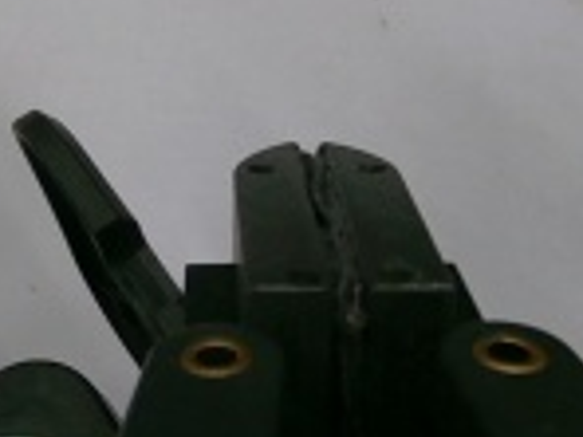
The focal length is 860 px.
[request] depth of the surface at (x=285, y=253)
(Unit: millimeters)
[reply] Its depth is about 84 millimeters.
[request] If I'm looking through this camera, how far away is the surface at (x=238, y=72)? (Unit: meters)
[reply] Approximately 0.310 meters.
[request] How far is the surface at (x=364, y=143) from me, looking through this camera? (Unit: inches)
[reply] Its depth is about 11.7 inches.
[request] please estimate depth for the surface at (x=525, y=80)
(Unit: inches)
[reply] Somewhere near 12.0 inches.
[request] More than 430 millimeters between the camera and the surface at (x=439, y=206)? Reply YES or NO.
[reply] NO
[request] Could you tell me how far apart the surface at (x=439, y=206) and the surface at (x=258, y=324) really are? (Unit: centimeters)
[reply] Looks like 21.4 centimeters.
